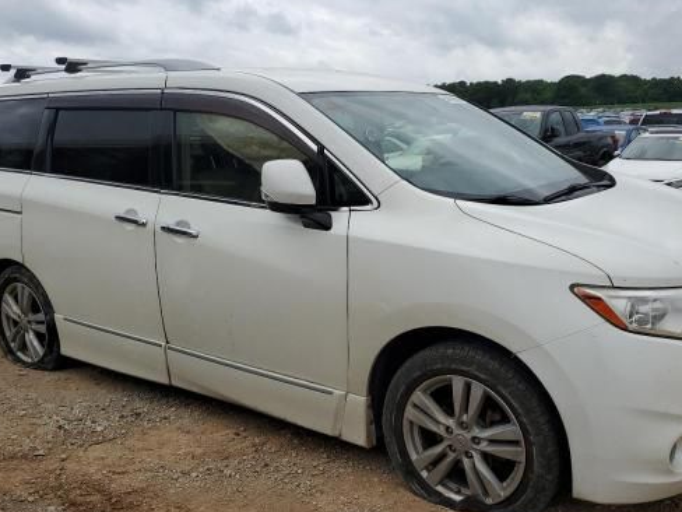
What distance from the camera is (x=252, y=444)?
3.90m

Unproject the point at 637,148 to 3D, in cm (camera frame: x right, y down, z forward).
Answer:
(500, -180, 1290)

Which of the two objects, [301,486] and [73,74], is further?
[73,74]

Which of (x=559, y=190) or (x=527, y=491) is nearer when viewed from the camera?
(x=527, y=491)

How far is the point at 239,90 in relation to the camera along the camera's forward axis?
12.3 ft

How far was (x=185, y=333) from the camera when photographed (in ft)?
13.0

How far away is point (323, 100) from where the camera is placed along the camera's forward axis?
12.0 ft

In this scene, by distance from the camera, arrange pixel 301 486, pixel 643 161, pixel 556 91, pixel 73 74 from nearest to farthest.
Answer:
pixel 301 486 < pixel 73 74 < pixel 643 161 < pixel 556 91

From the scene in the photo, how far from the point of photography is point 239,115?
12.3 feet

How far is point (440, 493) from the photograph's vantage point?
10.5 feet

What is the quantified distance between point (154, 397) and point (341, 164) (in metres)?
2.04

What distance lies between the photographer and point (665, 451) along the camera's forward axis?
8.86 feet

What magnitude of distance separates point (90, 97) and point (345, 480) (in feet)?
8.55

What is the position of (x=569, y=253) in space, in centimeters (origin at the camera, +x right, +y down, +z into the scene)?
(83, -1, 280)

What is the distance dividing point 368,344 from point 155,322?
4.51 feet

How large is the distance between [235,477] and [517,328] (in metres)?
1.57

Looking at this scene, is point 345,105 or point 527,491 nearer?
point 527,491

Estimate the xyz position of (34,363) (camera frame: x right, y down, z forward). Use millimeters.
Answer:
(-1976, 691, 5092)

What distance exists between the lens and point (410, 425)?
10.6 ft

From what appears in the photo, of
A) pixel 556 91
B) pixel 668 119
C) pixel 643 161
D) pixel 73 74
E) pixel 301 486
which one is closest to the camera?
pixel 301 486

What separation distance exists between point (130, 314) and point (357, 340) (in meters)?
1.52

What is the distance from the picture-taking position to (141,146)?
13.7 feet

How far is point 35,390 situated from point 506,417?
10.0ft
